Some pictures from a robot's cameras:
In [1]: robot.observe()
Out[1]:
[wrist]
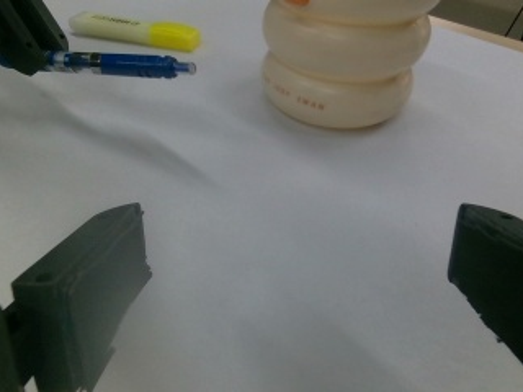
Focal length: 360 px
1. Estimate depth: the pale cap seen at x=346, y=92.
~205 millimeters
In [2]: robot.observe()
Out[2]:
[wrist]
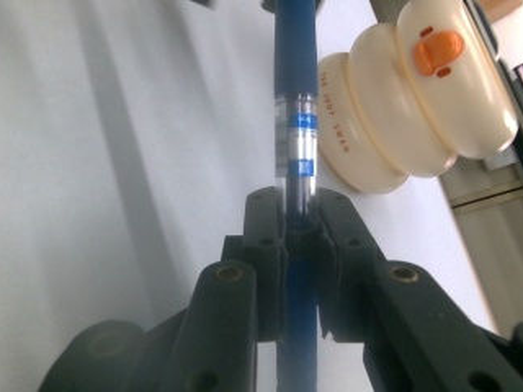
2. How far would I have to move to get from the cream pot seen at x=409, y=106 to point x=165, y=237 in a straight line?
~141 millimeters
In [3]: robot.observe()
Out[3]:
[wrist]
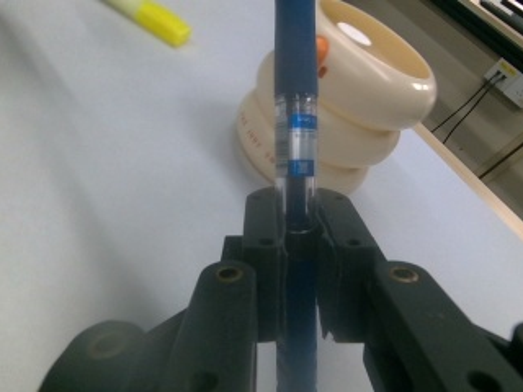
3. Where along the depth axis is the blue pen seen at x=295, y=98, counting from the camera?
~77 millimeters
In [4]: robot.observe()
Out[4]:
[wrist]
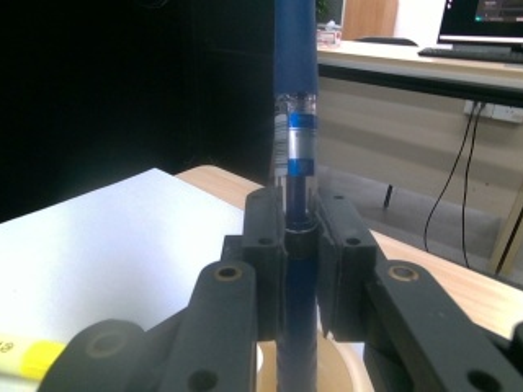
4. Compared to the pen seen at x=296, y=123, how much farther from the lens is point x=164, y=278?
~252 millimeters
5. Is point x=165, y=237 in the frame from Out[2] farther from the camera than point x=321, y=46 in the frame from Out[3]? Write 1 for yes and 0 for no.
0
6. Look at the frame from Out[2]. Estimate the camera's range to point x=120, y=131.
~126 millimeters
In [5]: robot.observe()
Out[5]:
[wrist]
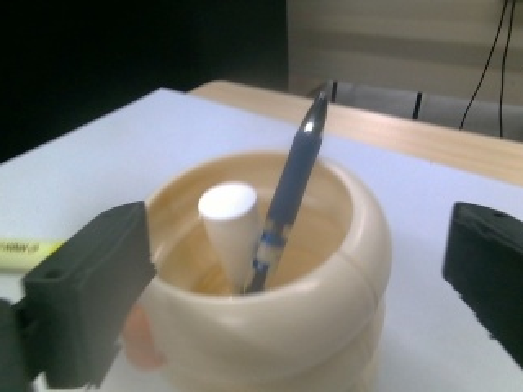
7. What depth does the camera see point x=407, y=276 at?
~211 millimeters
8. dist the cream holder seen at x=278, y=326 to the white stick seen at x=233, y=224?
~50 millimeters
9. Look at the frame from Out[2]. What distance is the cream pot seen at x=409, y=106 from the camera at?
~186 millimeters
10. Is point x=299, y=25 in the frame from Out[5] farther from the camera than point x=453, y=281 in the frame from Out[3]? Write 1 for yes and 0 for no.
1
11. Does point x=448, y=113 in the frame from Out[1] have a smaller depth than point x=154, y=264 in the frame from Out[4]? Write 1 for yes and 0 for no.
1
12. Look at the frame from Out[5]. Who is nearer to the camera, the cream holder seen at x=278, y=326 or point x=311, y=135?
The cream holder seen at x=278, y=326
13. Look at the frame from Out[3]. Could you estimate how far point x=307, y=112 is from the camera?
~78 millimeters
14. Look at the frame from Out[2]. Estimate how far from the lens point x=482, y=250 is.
~1354 millimeters
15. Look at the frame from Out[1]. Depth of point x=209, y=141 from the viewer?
~216 millimeters
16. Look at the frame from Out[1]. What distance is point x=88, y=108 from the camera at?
~240 millimeters
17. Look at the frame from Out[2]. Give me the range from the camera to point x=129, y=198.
~120 millimeters
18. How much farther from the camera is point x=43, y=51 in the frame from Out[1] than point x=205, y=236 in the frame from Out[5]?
29 millimeters
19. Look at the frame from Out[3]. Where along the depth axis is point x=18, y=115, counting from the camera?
~183 millimeters
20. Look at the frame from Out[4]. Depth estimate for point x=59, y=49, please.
~783 millimeters
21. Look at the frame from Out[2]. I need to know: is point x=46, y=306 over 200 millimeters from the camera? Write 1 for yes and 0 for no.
0
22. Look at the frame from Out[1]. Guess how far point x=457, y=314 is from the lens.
~139 millimeters
